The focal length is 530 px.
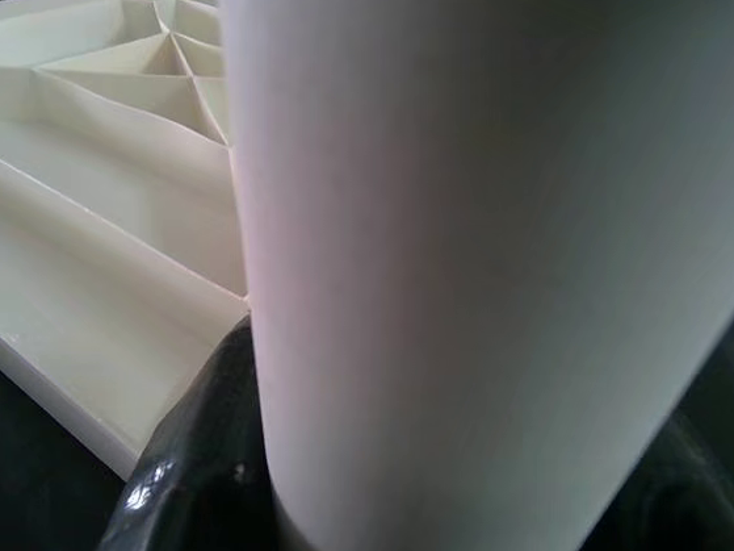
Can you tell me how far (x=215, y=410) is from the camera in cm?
6.0

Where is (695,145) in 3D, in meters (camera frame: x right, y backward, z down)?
(0.026, -0.043, -0.010)

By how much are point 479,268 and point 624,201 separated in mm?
13

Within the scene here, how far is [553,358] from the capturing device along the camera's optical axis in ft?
0.17

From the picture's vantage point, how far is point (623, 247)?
4.7 cm

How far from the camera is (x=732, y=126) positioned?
0.139 ft

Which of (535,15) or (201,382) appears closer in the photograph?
(535,15)

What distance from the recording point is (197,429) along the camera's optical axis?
0.06 metres

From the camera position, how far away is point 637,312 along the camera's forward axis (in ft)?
0.17

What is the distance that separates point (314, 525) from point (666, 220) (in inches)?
1.82

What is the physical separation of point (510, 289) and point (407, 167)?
0.049ft

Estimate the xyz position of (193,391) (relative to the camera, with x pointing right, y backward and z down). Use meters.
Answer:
(-0.021, -0.065, 0.014)

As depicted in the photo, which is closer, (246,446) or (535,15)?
(535,15)

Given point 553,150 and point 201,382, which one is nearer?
point 553,150

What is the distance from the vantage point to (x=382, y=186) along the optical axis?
0.151 feet

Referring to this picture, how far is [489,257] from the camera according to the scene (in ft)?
0.16

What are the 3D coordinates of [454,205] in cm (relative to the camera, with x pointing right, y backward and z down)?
(0.7, -4.6, -0.6)

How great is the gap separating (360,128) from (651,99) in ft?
0.07

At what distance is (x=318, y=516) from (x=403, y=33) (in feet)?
0.16

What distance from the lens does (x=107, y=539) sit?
5.7cm

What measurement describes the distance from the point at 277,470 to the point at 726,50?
5.6 cm
